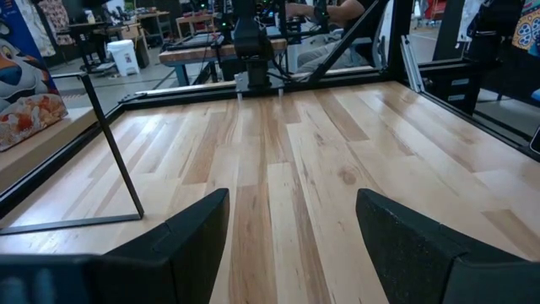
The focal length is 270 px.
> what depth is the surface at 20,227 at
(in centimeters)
It's roughly 34.7 centimeters from the lens.
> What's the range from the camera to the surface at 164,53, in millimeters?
About 1639 millimeters from the camera.
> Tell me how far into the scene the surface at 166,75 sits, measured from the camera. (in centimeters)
That's 421.6 centimeters.
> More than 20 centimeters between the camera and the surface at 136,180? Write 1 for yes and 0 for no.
1
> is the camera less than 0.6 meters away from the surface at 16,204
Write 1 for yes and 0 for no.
1
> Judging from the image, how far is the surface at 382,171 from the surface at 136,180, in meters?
Approximately 0.367 meters.
